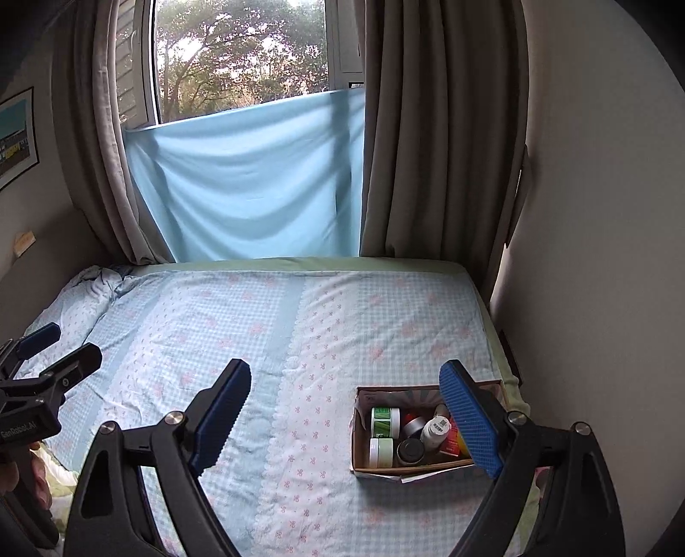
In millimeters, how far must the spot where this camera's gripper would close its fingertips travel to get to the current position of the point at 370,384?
513

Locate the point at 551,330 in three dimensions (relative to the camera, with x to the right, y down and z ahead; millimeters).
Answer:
(614, 111, 591)

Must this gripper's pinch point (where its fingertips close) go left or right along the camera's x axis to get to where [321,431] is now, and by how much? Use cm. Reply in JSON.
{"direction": "left", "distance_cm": 5.0}

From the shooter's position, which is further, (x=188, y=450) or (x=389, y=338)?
(x=389, y=338)

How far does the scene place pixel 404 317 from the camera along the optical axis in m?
0.76

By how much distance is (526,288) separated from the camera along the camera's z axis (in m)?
0.74

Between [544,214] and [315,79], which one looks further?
[315,79]

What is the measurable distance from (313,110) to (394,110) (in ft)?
1.20

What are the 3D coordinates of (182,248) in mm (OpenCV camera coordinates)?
(-915, -255, 1280)

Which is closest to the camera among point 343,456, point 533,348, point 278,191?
point 343,456

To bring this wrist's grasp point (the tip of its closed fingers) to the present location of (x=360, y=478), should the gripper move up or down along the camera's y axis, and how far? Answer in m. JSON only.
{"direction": "down", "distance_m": 0.338}

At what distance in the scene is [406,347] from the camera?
67.6cm

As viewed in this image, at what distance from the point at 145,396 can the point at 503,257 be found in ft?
4.38

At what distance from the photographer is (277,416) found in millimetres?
553

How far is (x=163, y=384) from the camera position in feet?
1.96

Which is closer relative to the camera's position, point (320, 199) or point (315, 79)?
point (315, 79)

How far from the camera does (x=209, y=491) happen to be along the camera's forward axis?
390 millimetres

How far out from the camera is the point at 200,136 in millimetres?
890

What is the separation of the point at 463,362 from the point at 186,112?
1.47 meters

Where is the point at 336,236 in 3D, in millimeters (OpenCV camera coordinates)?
(-33, -262, 1206)

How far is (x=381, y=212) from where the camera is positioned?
2.977 ft

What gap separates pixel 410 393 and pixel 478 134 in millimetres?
825

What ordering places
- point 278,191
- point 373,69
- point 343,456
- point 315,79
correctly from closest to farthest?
point 343,456 → point 373,69 → point 315,79 → point 278,191

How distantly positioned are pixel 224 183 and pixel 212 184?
0.06 meters

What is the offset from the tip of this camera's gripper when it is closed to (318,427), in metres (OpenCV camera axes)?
(-0.056, 0.264, 0.401)

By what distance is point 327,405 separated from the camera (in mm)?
571

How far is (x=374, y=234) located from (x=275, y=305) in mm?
452
